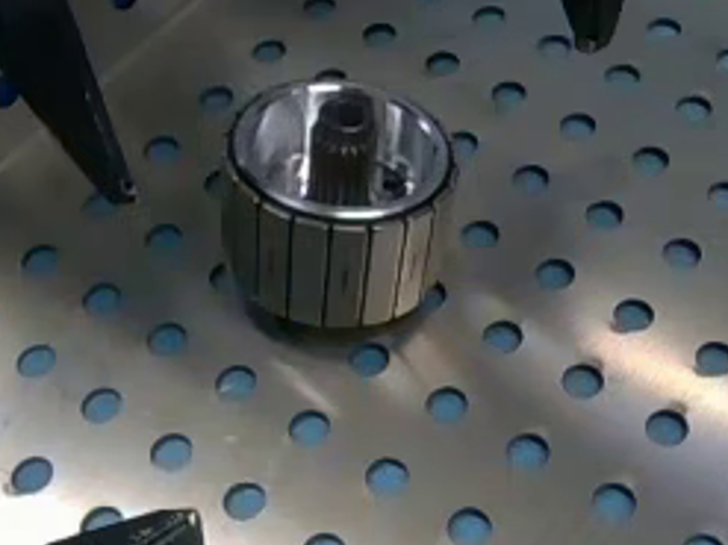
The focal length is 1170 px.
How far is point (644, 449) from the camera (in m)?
0.194
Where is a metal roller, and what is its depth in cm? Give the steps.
Location: (340, 169)
Opposite edges: (325, 324), (349, 84)
Span in pixels = sqrt((349 - 325)**2 + (324 - 84)**2) = 241 px
Actual span ~ 4.0 cm
Distance = focal length * actual span / span in pixels = 1170 * 4.0 / 241 = 19.4 cm
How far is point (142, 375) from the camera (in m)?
0.203
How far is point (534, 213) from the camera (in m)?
0.222
